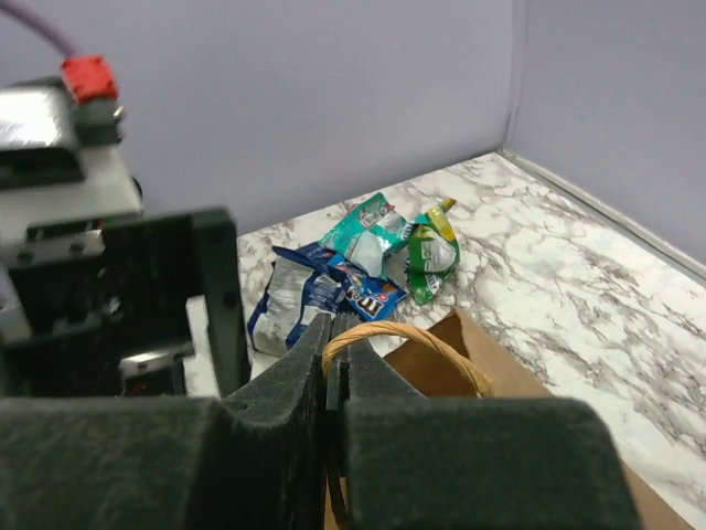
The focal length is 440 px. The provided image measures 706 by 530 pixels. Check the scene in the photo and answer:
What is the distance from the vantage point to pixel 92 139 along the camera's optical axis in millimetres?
176

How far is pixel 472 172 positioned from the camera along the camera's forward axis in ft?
2.900

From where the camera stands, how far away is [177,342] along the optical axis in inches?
9.65

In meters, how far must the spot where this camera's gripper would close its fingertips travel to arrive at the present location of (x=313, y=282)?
0.426

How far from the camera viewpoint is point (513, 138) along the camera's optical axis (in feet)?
3.046

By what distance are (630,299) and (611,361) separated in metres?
0.119

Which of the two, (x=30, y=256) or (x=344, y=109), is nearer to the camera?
(x=30, y=256)

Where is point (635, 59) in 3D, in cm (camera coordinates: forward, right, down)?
(62.0, 40.6, -30.0)

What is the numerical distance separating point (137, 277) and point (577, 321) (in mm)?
549

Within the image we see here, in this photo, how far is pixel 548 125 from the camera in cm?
82.0

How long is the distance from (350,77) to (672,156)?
0.513m

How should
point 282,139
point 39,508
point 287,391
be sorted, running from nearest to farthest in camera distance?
point 39,508
point 287,391
point 282,139

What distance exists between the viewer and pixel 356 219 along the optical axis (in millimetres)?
719

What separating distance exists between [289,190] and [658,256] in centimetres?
62.7

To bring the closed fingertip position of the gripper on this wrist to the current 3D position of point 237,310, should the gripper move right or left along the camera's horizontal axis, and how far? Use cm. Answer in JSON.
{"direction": "left", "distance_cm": 5.2}

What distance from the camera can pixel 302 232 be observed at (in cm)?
79.8

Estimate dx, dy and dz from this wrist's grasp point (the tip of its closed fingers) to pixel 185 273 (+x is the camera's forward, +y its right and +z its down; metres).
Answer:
(0.075, -0.081, -0.015)

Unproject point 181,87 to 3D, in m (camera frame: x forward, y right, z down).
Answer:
(0.660, -0.266, -0.274)

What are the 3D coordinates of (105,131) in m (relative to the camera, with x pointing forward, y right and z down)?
(0.176, -0.102, -0.055)

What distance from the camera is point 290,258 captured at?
570mm

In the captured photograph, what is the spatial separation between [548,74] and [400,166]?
31.5 cm

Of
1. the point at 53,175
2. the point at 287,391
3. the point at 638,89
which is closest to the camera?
the point at 287,391

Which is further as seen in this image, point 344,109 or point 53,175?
point 344,109

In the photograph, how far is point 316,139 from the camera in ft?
2.603

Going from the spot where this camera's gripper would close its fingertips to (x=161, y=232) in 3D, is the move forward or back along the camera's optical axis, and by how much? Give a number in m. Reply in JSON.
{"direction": "forward", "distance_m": 0.059}

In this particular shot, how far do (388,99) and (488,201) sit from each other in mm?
263

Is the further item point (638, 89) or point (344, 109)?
point (344, 109)
